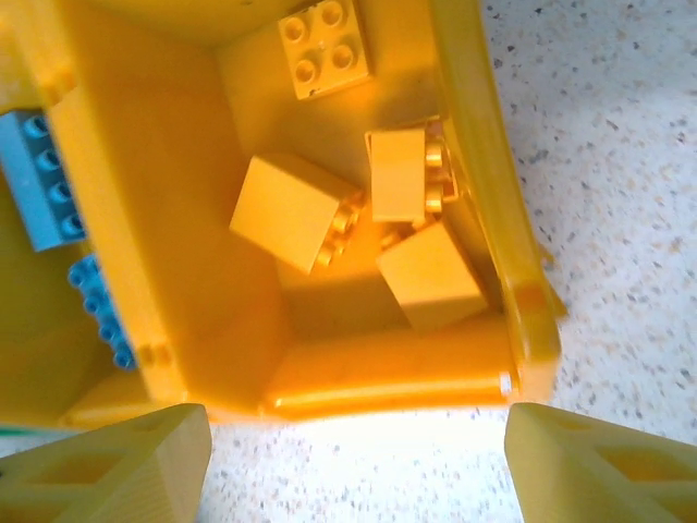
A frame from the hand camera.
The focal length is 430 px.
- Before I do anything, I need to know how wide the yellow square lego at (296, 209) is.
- 0.046 metres.
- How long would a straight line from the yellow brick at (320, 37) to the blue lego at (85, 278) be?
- 0.166 metres.
